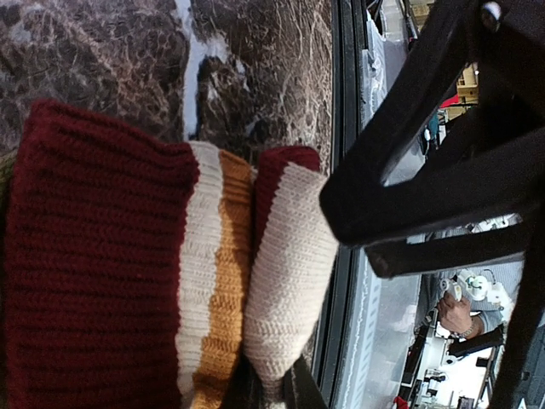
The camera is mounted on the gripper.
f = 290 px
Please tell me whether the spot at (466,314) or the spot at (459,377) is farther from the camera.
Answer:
The spot at (459,377)
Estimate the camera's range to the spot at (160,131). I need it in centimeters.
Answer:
About 7.2 cm
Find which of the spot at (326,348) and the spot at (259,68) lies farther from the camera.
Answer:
The spot at (326,348)
